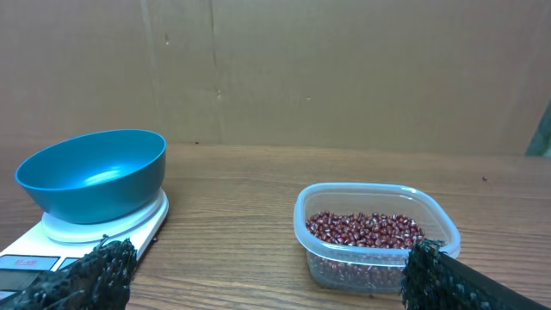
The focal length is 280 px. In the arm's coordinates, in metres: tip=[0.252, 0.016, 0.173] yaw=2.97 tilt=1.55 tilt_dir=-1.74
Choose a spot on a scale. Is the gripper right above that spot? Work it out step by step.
Scale: at (58, 241)
Where the gripper would land: below the image
Error right in the image ≈ -0.249 m
Error up in the image ≈ 0.171 m
Image right, in the arm's axes = (cos(yaw), sin(yaw)) = (cos(2.97), sin(2.97)) = (-0.985, 0.171)
Image up, in the arm's axes = (-sin(yaw), cos(yaw)) = (-0.171, -0.985)
Move = error right · image right + error up · image up = -0.249 · (-0.985, 0.171) + 0.171 · (-0.171, -0.985) = (0.216, -0.211) m
New position = tip + move = (0.252, 0.016) + (0.216, -0.211) = (0.468, -0.195) m
Distance to move = √(0.216² + (-0.211)²) = 0.302 m
Lined up (within 0.02 m)? 0.302 ≥ 0.02, so no
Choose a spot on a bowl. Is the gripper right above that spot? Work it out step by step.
Bowl: at (349, 268)
Where the gripper would land: below the image
Error right in the image ≈ 0.071 m
Error up in the image ≈ 0.118 m
Image right, in the arm's axes = (cos(yaw), sin(yaw)) = (cos(2.97), sin(2.97)) = (-0.985, 0.171)
Image up, in the arm's axes = (-sin(yaw), cos(yaw)) = (-0.171, -0.985)
Move = error right · image right + error up · image up = 0.071 · (-0.985, 0.171) + 0.118 · (-0.171, -0.985) = (-0.090, -0.104) m
New position = tip + move = (0.252, 0.016) + (-0.090, -0.104) = (0.162, -0.088) m
Distance to move = √((-0.090)² + (-0.104)²) = 0.138 m
Lined up (within 0.02 m)? 0.138 ≥ 0.02, so no
